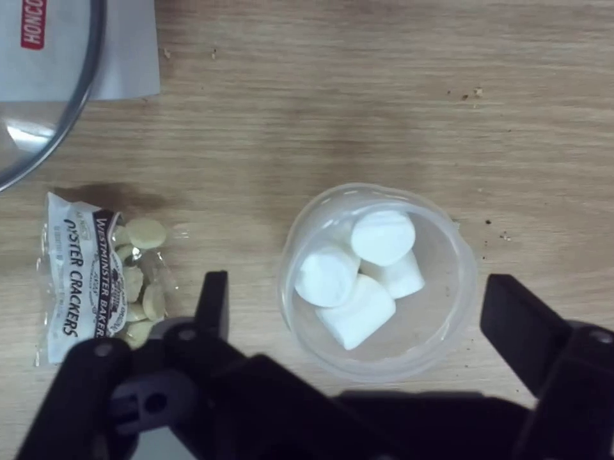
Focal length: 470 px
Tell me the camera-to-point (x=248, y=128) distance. The range from the camera to point (x=248, y=128) is 25.1 centimeters.
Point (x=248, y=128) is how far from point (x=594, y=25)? The straight-line distance between point (x=594, y=25) and point (x=248, y=128) is 19.2 centimeters.
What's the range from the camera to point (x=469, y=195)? Point (x=469, y=195) has a depth from the camera of 28.3 centimeters.
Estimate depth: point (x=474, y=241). Relative to the camera, point (x=474, y=241) sits at a depth of 29.4 centimeters.
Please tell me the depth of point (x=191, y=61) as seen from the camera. The estimated depth of point (x=191, y=61) from the camera is 23.6 centimeters.
